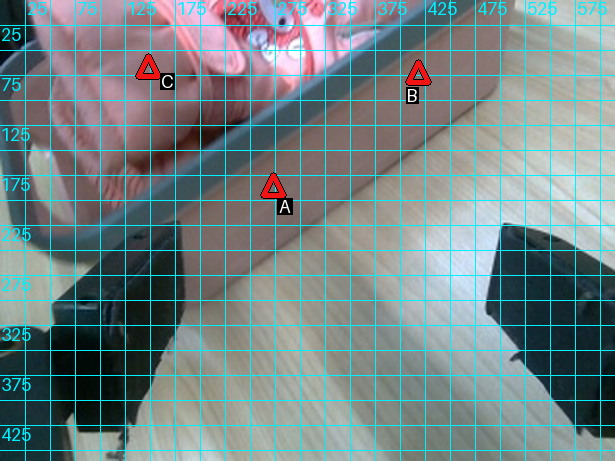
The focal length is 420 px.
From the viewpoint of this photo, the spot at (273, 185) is 188 mm away.
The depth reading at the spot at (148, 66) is 154 mm.
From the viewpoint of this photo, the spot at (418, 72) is 193 mm away.
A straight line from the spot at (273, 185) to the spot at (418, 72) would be 84 mm long.
